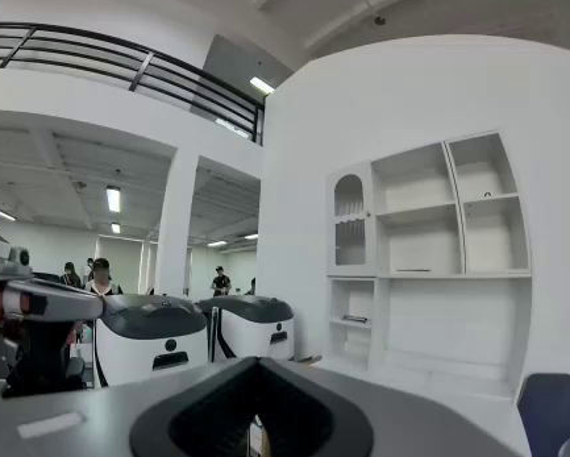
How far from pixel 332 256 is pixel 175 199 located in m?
1.365

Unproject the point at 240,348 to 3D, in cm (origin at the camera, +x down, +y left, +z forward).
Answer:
(71.6, 25.8, 102.7)

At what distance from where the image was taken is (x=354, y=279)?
1033 mm

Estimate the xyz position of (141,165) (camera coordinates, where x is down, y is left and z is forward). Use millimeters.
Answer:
(-893, 1825, 2184)

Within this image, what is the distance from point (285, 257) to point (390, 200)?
967mm

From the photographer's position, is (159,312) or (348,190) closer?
(159,312)

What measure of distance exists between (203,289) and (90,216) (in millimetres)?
3606

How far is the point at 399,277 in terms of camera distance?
87.6cm

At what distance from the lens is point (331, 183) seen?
1.266 metres

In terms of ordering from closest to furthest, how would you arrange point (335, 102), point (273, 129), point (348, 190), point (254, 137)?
point (348, 190) → point (335, 102) → point (273, 129) → point (254, 137)

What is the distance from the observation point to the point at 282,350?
117.1cm

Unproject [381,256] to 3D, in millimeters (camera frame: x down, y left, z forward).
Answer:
(135, -515, 1017)

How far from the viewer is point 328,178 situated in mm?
1289

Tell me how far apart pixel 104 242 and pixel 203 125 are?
421.4 cm

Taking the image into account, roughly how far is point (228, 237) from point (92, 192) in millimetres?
3000

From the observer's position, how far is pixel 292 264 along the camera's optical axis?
168.2 centimetres

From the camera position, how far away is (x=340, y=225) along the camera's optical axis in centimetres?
116.1

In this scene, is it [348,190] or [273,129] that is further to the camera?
[273,129]

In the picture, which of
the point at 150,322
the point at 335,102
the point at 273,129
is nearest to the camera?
the point at 150,322

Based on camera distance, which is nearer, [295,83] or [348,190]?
[348,190]

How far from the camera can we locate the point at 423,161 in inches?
40.20

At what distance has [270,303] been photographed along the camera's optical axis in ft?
4.003

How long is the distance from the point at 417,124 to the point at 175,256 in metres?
2.015
